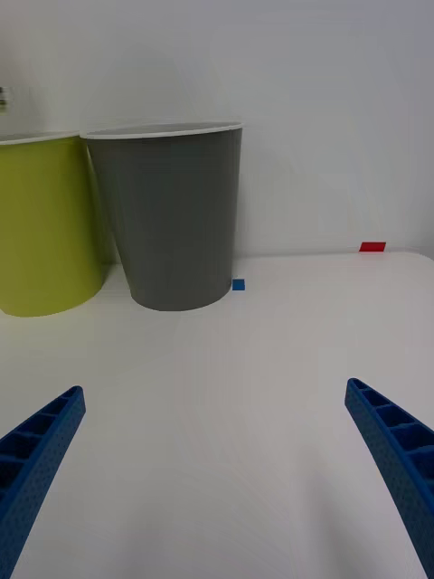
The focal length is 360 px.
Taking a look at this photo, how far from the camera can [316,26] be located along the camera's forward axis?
1.541 feet

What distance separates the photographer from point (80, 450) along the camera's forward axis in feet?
1.03

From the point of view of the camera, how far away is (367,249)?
622 millimetres

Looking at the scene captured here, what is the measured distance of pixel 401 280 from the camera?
0.52 m

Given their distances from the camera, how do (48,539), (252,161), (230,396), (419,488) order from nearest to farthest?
(419,488)
(48,539)
(230,396)
(252,161)

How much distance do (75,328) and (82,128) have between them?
0.33 metres

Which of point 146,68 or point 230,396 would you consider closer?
point 230,396

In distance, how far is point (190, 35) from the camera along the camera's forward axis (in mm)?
496

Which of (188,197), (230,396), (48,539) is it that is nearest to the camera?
(48,539)

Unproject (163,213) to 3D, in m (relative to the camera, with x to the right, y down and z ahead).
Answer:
(-0.061, -0.095, 0.431)

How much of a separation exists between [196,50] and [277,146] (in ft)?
0.58

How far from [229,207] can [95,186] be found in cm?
25.0

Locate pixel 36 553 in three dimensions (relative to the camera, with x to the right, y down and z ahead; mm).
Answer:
(-126, 186, 250)

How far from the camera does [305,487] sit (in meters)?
0.26

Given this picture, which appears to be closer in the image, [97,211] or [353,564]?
[353,564]

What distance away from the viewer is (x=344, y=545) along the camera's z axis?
225 millimetres

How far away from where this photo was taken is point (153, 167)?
15.65 inches

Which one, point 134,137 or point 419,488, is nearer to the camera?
point 419,488

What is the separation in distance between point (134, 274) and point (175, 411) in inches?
8.88

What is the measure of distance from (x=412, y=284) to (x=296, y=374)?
0.858ft

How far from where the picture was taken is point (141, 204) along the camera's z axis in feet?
1.41

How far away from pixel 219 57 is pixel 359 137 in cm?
23.7

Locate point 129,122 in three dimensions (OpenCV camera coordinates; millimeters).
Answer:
(-133, -271, 563)
